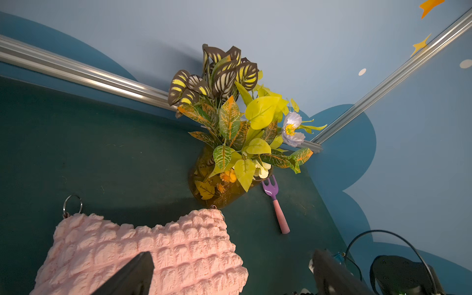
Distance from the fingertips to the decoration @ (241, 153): 0.199 m.
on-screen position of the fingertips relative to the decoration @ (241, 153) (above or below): Below.
